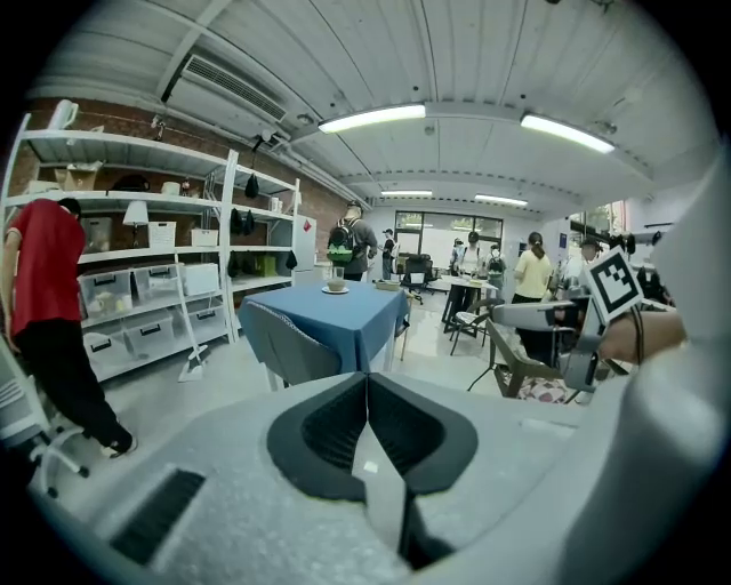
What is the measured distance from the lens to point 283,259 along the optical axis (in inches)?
93.83

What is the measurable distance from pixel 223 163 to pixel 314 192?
2.43 meters

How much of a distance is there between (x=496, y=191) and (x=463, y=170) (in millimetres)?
1364

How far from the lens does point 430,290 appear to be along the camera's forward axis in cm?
492.7

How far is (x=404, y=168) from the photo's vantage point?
3189 mm

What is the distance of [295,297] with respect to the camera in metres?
0.79

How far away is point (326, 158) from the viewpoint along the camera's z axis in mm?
2940

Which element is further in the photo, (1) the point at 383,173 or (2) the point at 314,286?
(1) the point at 383,173

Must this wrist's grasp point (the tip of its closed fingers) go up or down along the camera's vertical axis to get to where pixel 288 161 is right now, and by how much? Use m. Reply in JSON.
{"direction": "up", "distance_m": 2.125}

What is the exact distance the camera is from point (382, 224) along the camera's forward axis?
5.64 meters

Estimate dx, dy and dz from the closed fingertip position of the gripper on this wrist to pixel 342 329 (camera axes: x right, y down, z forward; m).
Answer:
(-0.079, 0.069, 0.410)

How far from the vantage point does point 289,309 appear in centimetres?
62.5

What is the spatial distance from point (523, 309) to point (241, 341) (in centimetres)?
220.8

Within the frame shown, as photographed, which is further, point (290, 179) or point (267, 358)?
point (290, 179)

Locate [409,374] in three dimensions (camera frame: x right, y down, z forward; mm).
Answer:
(398, 762, 1442)

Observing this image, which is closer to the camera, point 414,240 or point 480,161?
point 480,161

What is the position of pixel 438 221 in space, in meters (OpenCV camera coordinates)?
(2.293, -2.177, 5.004)

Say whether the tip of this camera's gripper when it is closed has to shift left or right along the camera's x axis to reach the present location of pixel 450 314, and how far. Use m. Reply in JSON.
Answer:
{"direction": "right", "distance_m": 1.280}

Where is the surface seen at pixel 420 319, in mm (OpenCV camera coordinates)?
(929, 493, 2790)

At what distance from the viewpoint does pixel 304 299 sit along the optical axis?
2.479 ft

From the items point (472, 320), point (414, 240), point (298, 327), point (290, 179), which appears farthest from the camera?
point (414, 240)

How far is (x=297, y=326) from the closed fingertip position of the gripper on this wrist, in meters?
0.55

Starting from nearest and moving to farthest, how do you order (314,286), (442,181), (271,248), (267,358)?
(267,358) < (314,286) < (271,248) < (442,181)

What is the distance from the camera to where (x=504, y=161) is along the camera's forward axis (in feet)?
6.86

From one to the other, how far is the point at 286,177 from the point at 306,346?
3.23 meters

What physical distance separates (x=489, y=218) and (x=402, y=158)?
349.9 centimetres

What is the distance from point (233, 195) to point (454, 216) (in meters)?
5.50
